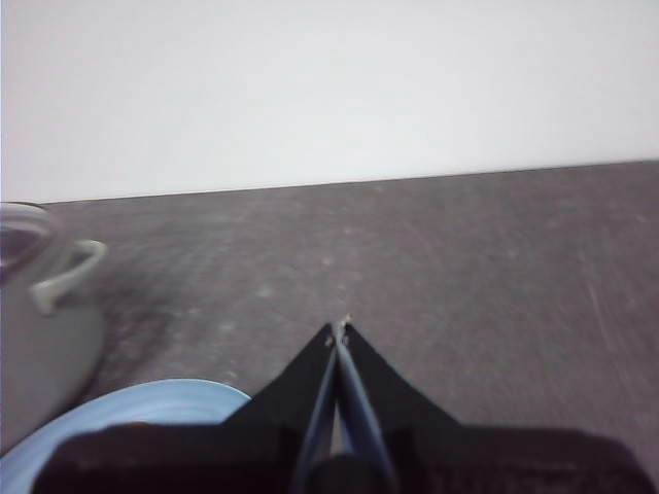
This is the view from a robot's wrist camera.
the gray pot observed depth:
13.2 inches
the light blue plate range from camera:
14.0 inches
